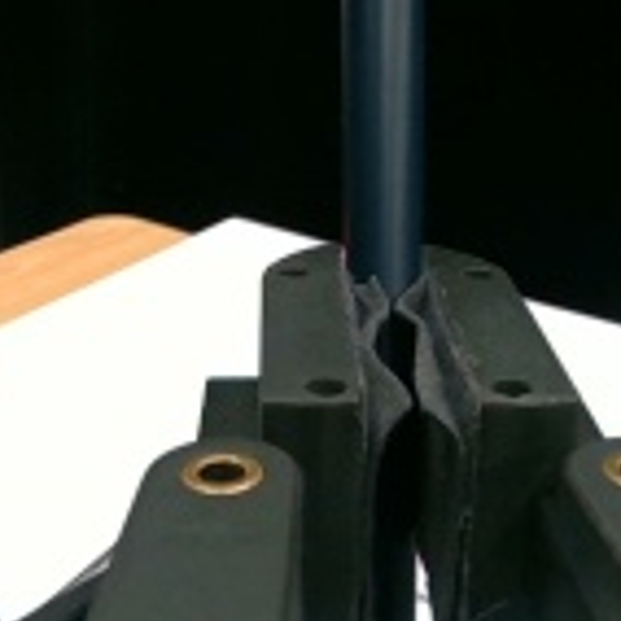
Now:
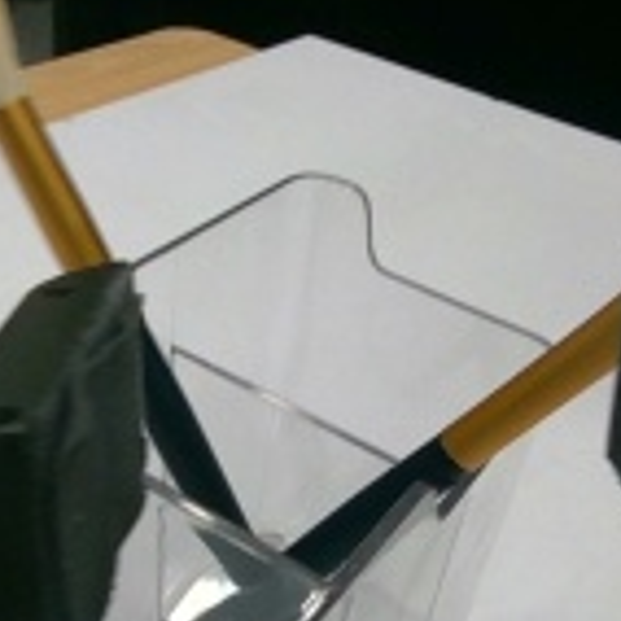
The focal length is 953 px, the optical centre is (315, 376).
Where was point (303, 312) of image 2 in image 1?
hidden
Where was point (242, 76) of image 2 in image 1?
[165, 266]
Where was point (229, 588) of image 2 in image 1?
out of view
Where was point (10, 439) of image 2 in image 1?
on the gripper
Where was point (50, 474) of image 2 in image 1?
on the gripper
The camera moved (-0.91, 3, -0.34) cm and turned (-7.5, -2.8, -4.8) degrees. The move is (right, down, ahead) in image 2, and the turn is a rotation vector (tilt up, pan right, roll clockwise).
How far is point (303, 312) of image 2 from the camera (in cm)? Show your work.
Match in image 1: hidden, so can't triangulate
Estimated depth ≈ 19.6 cm
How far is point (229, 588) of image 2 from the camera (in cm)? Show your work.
Match in image 1: out of view, so can't triangulate
Estimated depth ≈ 11.8 cm
